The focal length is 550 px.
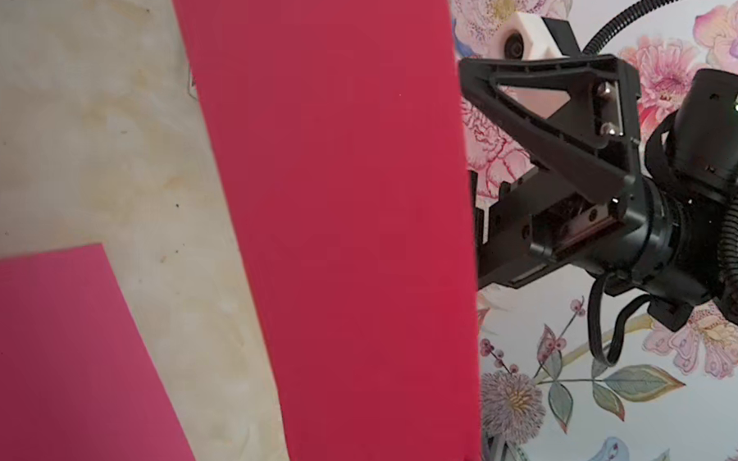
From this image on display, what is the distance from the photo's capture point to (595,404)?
0.622m

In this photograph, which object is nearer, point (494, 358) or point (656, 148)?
point (656, 148)

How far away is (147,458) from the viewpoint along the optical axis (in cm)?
30.8

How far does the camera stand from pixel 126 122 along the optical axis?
389 millimetres

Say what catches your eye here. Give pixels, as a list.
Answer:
- pink sheet (327, 135)

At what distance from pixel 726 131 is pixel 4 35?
1.313 feet

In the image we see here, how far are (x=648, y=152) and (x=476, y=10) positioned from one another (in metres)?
0.334

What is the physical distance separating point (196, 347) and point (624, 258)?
0.833ft

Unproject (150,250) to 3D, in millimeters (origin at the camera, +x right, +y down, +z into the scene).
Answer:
(-125, 10, 363)

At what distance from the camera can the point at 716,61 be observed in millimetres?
497

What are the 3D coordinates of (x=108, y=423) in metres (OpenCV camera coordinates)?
(-0.119, 0.085, 0.299)

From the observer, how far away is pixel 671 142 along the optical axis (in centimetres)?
29.4

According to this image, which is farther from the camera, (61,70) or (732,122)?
(61,70)

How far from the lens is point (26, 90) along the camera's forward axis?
33.9cm

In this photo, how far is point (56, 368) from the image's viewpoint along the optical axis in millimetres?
290

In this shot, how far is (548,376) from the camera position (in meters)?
0.636

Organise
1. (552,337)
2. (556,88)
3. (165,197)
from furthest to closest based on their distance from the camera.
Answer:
1. (552,337)
2. (165,197)
3. (556,88)

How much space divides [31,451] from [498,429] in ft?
1.718
